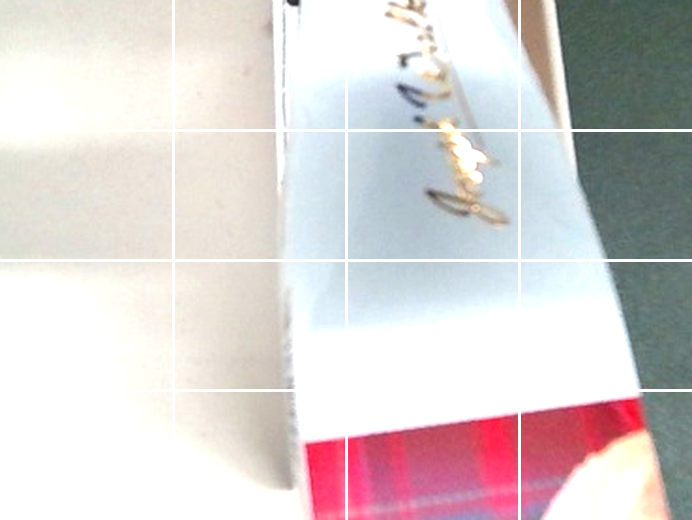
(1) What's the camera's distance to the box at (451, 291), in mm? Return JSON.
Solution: {"value_mm": 87}
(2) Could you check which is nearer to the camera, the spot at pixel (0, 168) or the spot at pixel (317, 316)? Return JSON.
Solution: {"value": "spot at pixel (317, 316)"}
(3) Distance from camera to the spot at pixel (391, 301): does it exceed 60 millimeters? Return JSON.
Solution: {"value": true}
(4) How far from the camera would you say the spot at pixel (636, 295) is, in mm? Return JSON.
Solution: {"value_mm": 186}
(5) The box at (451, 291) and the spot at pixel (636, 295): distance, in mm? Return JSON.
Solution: {"value_mm": 116}
